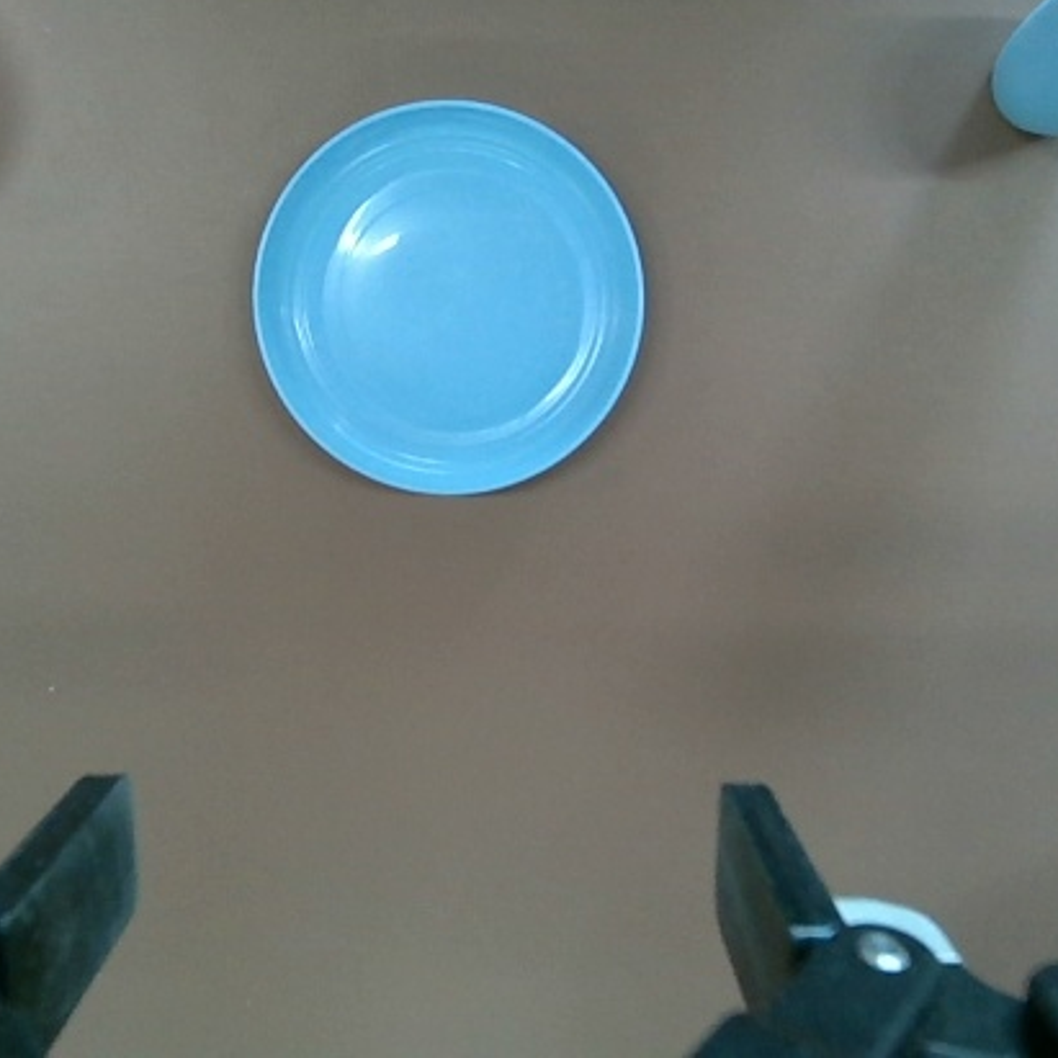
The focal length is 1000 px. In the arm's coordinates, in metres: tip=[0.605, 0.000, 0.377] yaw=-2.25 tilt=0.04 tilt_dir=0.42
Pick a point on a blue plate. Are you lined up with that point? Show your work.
Blue plate: at (446, 274)
Spot straight below the gripper: (497, 489)
Offset right in the picture ≈ -0.026 m
Offset up in the picture ≈ 0.113 m
Picture right, in the arm's axes = (cos(yaw), sin(yaw)) = (cos(-2.25), sin(-2.25)) = (-0.628, -0.778)
Picture up, in the arm's axes = (-sin(yaw), cos(yaw)) = (0.778, -0.628)
Move = offset right * picture right + offset up * picture up = -0.026 * (-0.628, -0.778) + 0.113 * (0.778, -0.628) = (0.104, -0.051) m
New position = tip + move = (0.605, 0.000) + (0.104, -0.051) = (0.709, -0.051) m
Length of the move = sqrt(0.104^2 + (-0.051)^2) = 0.116 m
Lined up (within 0.02 m)? 0.116 >= 0.02, so no
